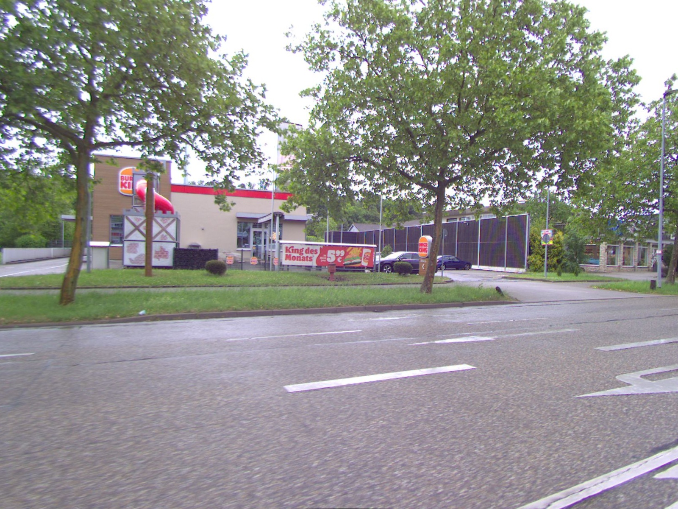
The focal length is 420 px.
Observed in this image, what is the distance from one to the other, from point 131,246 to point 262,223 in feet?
32.0

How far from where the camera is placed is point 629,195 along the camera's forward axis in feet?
78.8

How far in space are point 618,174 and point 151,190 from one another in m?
25.6

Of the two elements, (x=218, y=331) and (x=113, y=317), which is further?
(x=113, y=317)

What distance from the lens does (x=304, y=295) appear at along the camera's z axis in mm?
13267

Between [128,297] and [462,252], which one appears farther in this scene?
[462,252]

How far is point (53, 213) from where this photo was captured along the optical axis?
14.5 m

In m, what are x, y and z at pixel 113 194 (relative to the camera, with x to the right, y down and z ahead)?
(-14.72, -3.74, 27.64)

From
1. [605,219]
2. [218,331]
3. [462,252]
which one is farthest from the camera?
[462,252]

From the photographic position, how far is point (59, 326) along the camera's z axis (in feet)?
29.2

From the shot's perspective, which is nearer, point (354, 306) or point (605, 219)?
point (354, 306)

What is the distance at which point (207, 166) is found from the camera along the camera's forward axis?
504 inches

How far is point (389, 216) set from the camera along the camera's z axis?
1874cm

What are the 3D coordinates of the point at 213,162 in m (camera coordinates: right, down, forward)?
(-3.77, -2.65, 12.64)

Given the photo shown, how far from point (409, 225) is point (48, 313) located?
49245mm

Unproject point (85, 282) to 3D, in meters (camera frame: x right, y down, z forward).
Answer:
(-9.13, 0.96, 15.22)

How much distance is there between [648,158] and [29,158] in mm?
29679

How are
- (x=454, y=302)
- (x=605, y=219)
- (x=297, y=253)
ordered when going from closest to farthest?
(x=454, y=302)
(x=297, y=253)
(x=605, y=219)

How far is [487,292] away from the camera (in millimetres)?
15835

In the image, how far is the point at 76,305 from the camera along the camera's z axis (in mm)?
10739

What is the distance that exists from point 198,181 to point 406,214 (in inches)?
663

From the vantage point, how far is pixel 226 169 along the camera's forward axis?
1214cm

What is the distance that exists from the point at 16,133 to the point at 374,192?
1265 centimetres
